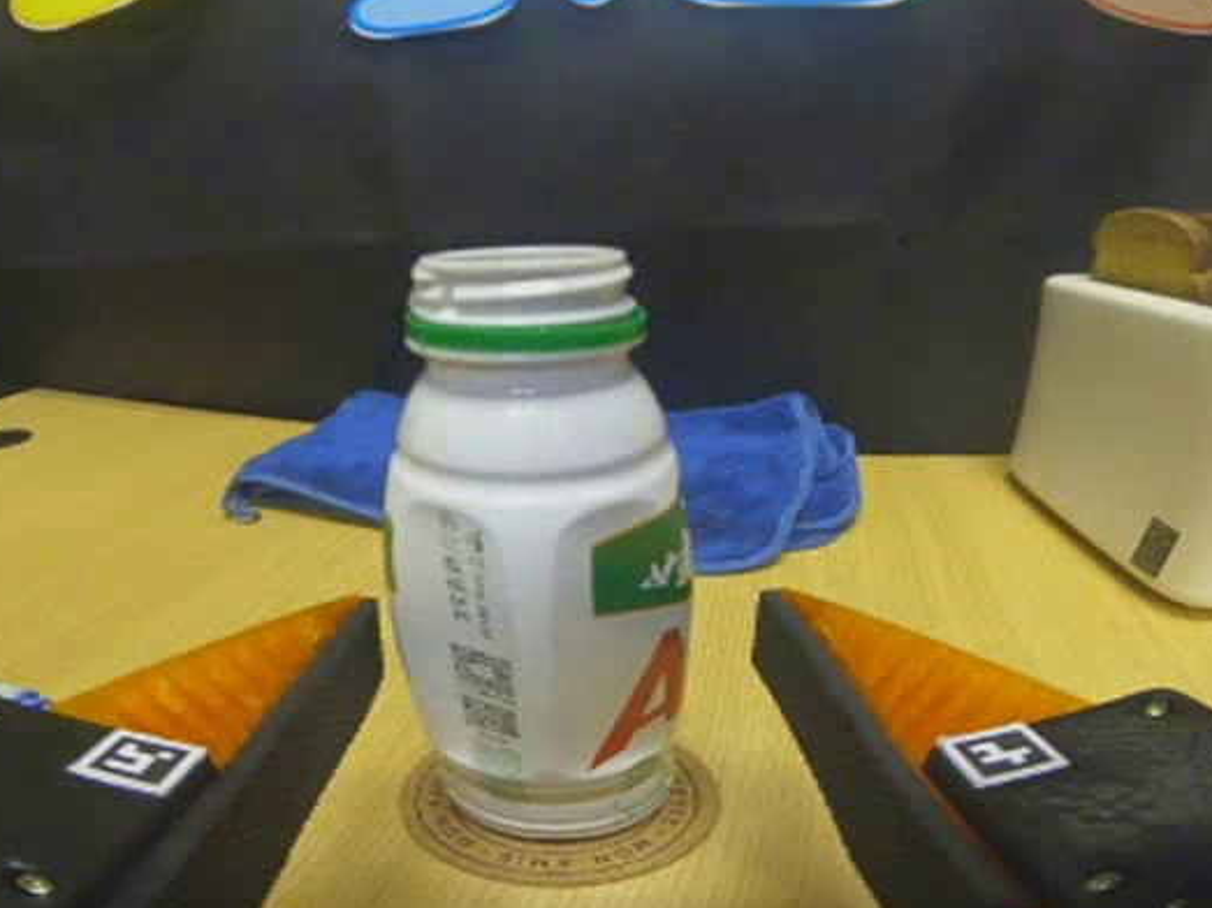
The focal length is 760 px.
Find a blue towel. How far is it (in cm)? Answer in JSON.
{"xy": [756, 476], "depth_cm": 37.6}
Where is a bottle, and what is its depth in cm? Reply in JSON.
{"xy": [536, 545], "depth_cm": 12.5}
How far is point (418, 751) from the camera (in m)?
0.206
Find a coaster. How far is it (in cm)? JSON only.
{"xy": [559, 835], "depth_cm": 16.2}
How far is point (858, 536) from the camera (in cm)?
34.0
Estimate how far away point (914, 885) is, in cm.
6.6
